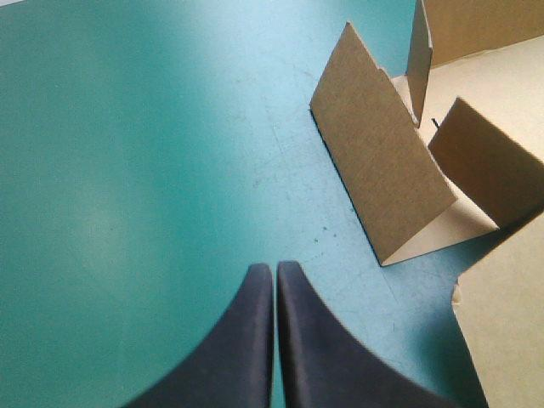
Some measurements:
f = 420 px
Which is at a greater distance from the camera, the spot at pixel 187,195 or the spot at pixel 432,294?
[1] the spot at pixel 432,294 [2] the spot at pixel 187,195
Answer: 2
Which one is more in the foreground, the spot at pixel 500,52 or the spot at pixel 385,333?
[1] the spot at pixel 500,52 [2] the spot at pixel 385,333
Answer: 2
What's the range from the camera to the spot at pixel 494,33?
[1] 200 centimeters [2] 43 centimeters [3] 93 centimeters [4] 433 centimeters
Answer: 2
